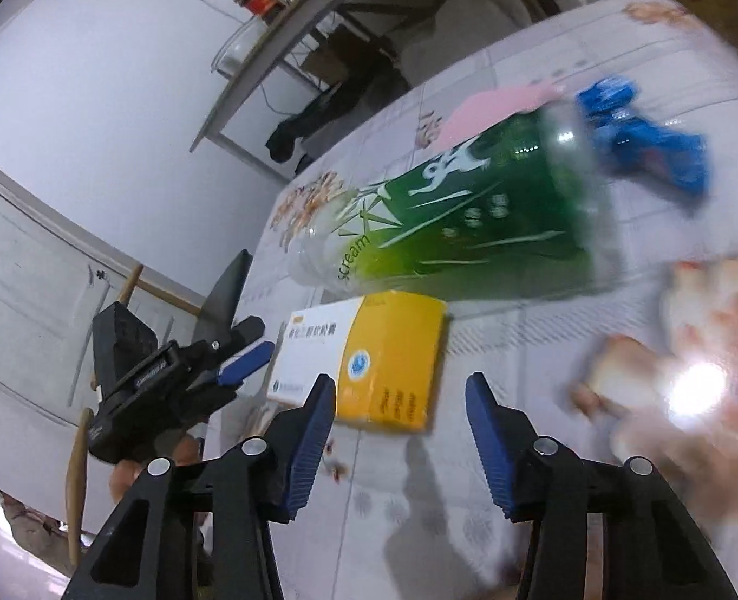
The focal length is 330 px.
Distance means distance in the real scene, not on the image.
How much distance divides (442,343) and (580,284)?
8.5 centimetres

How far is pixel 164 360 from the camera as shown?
0.20m

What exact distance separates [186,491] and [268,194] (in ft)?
5.69

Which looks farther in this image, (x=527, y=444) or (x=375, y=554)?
(x=375, y=554)

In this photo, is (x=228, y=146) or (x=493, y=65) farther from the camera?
(x=228, y=146)

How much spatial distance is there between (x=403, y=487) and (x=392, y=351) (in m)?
0.08

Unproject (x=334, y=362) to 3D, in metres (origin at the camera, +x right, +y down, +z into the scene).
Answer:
(-0.020, 0.036, 0.189)

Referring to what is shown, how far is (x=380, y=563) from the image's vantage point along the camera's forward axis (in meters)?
0.14

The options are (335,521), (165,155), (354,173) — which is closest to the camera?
(335,521)

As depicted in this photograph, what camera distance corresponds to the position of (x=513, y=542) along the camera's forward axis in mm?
106

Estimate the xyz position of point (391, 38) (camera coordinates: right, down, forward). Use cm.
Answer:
(5.8, -99.8, 98.3)

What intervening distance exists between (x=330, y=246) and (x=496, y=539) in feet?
0.63

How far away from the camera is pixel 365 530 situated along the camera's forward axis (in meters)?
0.16

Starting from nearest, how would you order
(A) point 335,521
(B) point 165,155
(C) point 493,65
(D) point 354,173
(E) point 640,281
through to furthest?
(E) point 640,281 < (A) point 335,521 < (C) point 493,65 < (D) point 354,173 < (B) point 165,155

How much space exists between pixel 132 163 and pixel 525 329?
5.655ft

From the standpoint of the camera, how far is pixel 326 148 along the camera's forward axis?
1042 millimetres

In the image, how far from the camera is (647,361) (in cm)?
10.0

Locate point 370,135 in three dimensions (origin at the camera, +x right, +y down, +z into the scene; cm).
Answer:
(-0.2, -22.9, 42.7)

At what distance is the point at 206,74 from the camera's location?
1425 mm

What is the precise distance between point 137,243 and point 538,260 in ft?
5.10

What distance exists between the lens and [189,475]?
0.240 feet

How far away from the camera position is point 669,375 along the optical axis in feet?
0.29

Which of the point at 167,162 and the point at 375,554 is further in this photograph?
the point at 167,162
